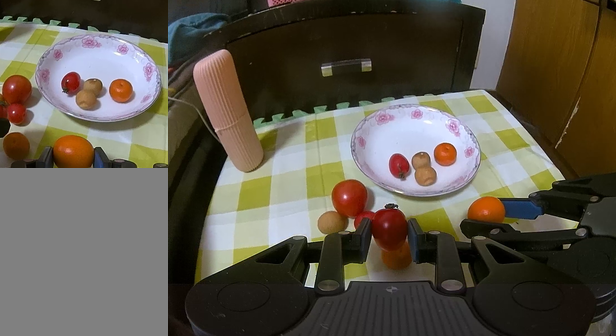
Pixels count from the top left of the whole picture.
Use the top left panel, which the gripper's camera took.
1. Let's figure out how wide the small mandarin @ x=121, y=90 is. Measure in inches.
Probably around 1.4 in.
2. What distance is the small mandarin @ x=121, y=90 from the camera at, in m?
Looks like 0.252 m.
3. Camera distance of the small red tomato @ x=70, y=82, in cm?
Close to 26.3 cm.
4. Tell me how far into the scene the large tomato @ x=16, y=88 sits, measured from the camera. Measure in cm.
25.0 cm.
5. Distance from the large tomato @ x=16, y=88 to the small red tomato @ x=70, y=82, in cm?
roughly 7.4 cm
